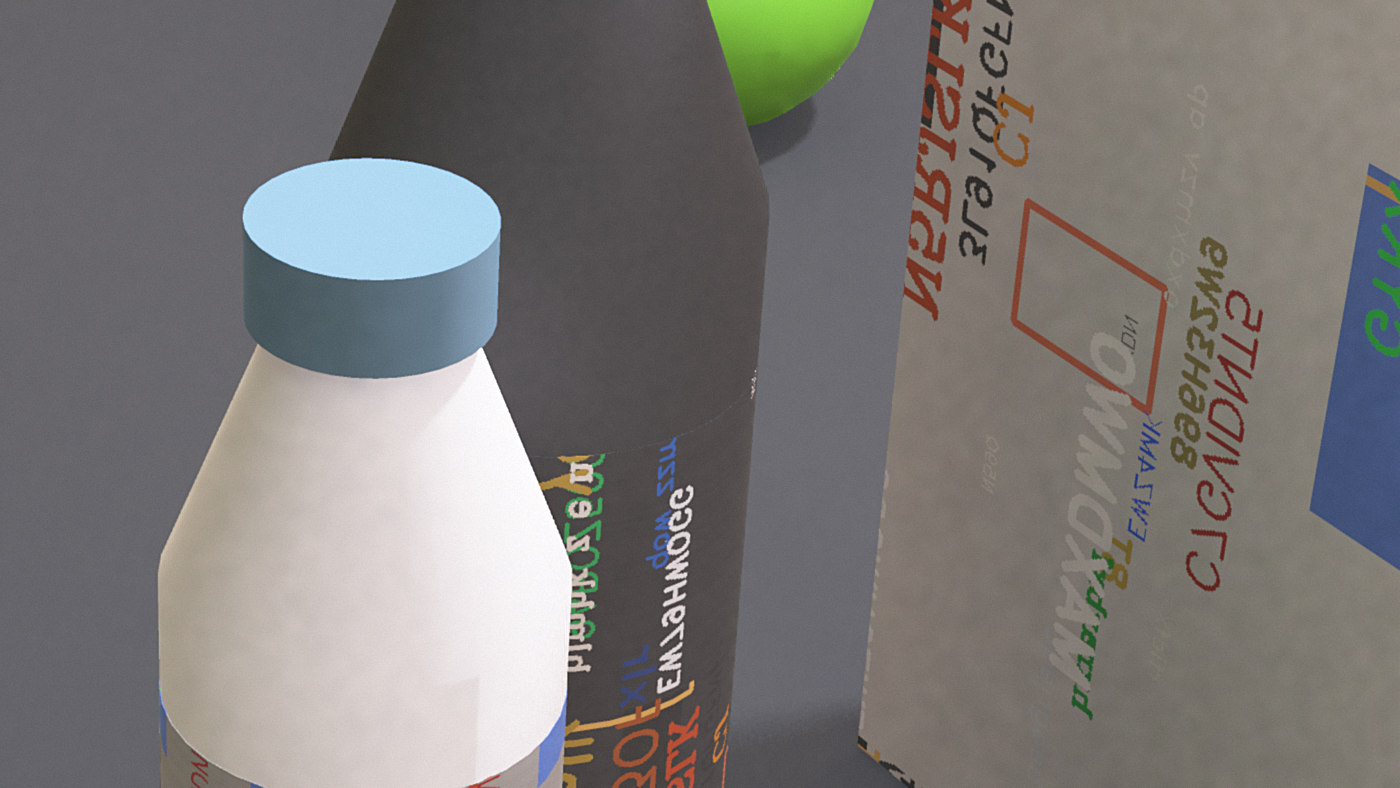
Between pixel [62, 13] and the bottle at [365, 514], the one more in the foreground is the bottle at [365, 514].
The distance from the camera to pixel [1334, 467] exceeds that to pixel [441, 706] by 3 in.
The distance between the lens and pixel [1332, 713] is 20 in.
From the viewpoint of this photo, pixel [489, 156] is 18 in away.
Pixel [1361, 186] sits 19 in from the camera.
